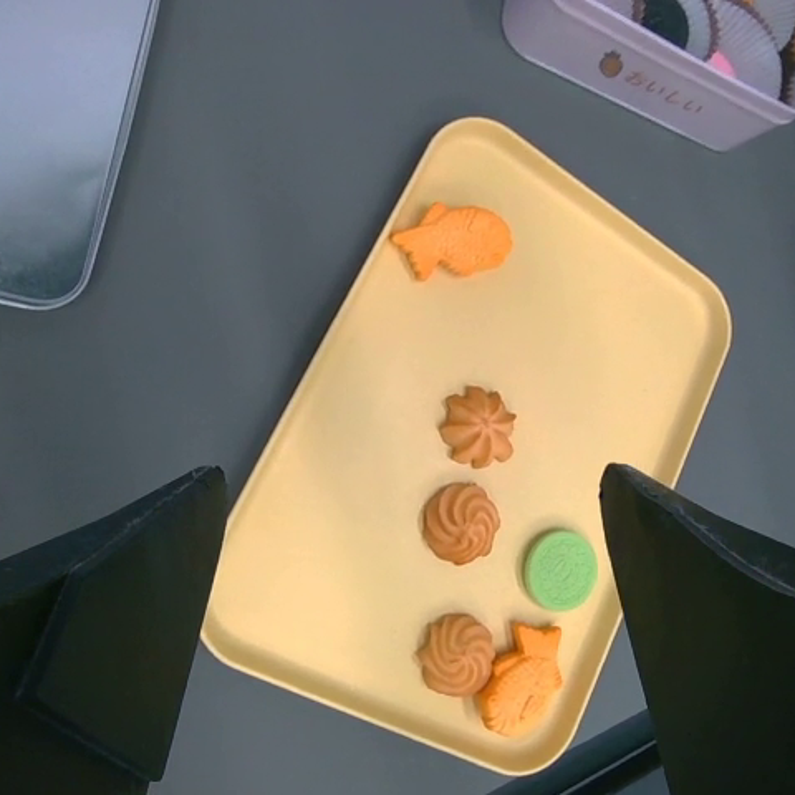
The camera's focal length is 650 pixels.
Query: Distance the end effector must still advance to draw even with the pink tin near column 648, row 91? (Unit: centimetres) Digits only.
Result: 29.5
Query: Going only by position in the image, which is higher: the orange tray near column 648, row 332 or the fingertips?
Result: the orange tray near column 648, row 332
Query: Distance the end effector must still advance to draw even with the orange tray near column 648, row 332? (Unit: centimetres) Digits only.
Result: 20.1
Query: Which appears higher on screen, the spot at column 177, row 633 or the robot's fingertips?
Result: the robot's fingertips
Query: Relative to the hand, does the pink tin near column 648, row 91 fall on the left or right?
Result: right
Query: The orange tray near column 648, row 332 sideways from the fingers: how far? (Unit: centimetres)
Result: right: 14.2
